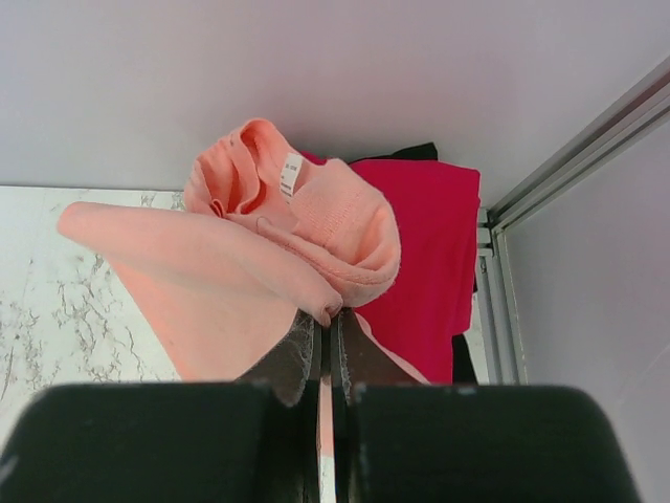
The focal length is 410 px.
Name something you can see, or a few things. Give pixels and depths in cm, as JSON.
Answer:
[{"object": "salmon-pink t-shirt", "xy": [262, 252], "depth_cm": 13.9}]

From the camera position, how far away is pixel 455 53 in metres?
0.304

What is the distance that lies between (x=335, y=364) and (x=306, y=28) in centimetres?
26.1

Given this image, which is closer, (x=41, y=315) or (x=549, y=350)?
(x=41, y=315)

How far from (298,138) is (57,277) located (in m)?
0.309

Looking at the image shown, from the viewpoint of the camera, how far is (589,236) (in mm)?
416

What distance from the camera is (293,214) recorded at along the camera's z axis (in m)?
0.161

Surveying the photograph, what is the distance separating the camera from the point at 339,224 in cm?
15.4

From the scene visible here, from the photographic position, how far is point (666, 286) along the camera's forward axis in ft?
1.092

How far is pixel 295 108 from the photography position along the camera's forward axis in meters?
0.361

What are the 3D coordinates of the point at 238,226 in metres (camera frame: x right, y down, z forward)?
(-0.034, -0.009, 0.148)

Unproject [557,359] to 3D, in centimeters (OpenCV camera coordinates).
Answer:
(25.3, 12.1, 45.8)

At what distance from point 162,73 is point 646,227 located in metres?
0.424

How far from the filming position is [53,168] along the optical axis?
1.462 ft

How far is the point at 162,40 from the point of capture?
28.6 cm

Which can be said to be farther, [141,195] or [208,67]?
[141,195]

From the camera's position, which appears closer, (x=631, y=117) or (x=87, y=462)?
(x=87, y=462)

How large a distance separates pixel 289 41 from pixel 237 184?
0.162 meters
